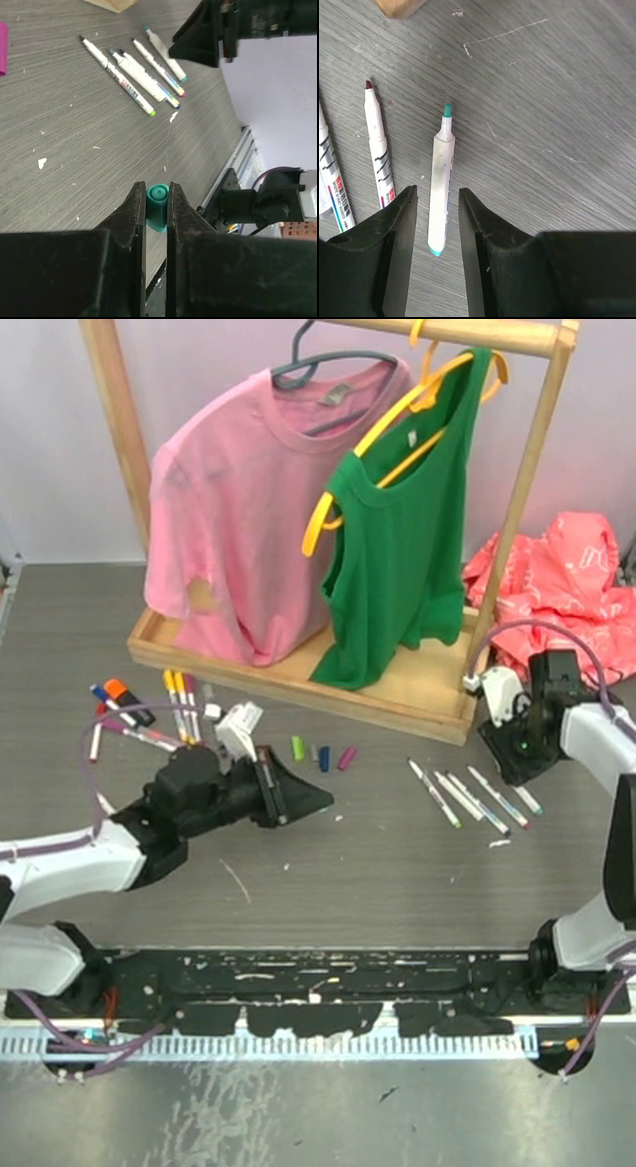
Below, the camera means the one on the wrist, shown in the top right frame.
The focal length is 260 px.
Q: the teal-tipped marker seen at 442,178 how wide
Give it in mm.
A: 12
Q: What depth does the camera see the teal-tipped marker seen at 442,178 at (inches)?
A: 6.5
